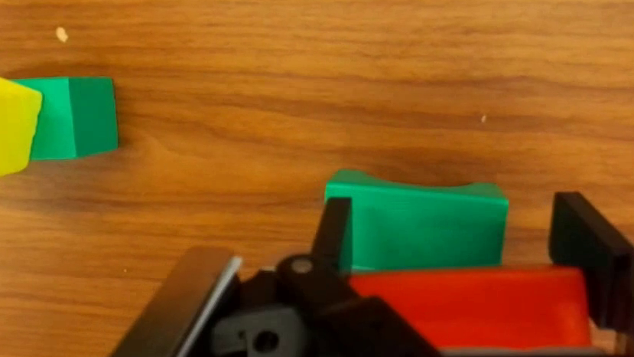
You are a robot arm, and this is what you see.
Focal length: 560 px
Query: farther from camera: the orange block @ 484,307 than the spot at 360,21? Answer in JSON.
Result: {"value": false}
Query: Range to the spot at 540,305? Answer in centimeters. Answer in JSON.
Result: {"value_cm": 13.6}
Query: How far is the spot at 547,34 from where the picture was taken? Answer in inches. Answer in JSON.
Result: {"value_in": 7.8}
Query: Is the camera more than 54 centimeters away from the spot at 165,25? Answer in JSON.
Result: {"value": false}
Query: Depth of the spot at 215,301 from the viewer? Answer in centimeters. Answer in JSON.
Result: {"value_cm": 11.1}
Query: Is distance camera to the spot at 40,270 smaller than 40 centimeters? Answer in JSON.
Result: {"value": true}
